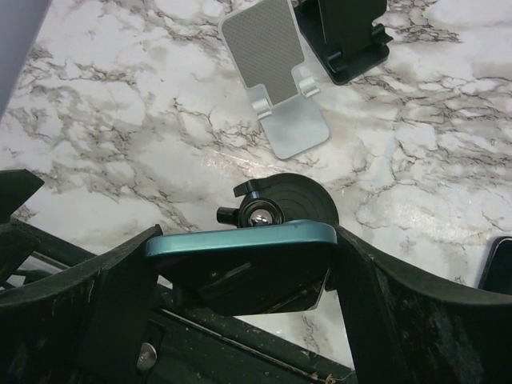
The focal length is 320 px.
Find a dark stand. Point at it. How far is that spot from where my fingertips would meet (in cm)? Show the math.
Where the fingertips would meet: at (245, 235), depth ≈ 14.9 cm
Dark stand: at (338, 30), depth ≈ 31.0 cm
Forward = object depth - fingertip depth = 31.0 - 14.9 = 16.1 cm
Right of the fingertips ≈ 8.6 cm
Down from the fingertips ≈ -18.3 cm
Distance = √(forward² + right² + down²) = √(16.1² + 8.6² + (-18.3)²) = 25.8 cm
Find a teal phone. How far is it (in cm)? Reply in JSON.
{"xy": [257, 270], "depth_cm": 12.1}
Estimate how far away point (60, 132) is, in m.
0.424
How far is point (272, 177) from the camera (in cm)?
35.1
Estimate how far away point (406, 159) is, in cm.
34.0
